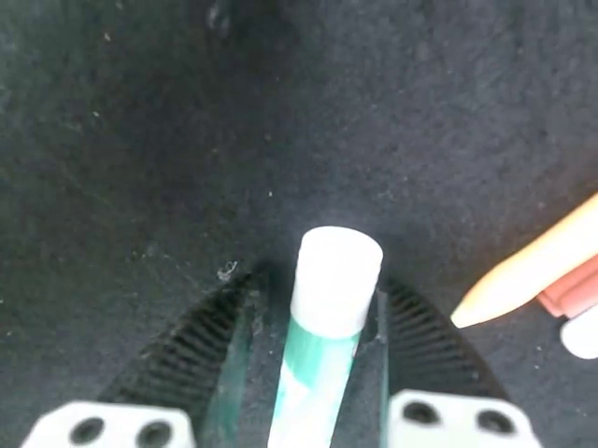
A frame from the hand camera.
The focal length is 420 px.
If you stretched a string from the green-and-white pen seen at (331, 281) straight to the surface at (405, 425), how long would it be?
4.3 centimeters
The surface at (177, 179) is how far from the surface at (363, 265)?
5.3 centimeters
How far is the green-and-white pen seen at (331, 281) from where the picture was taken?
11.0 centimeters
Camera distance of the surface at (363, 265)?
11.0 centimeters
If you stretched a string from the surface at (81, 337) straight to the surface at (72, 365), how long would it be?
1.4 centimeters
